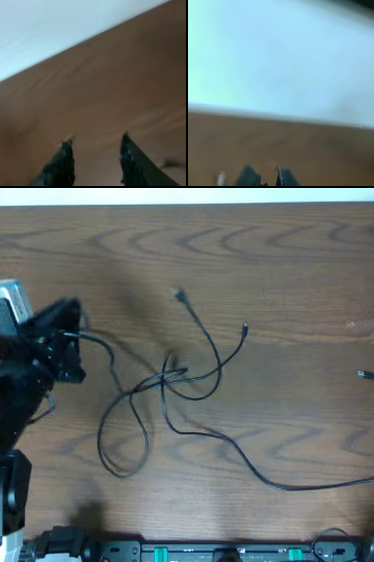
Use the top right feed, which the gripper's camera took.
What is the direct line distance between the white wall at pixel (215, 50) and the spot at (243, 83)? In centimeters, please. It comes to 12.8 cm.
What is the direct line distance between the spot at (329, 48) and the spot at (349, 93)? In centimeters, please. It comes to 21.2 cm.
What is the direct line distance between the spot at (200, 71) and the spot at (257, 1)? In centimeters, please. It comes to 22.0 cm.
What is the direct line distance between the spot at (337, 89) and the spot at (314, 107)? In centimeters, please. It comes to 9.3 cm.
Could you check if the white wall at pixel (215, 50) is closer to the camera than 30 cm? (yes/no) no
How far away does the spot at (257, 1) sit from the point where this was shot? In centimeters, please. It's roughly 52.3 cm from the lens.
